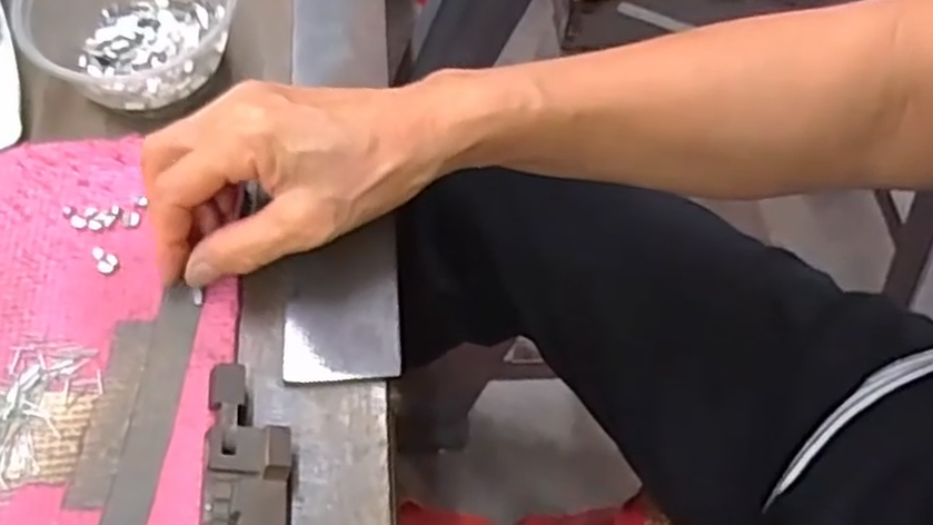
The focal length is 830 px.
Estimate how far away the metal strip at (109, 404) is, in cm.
33.8
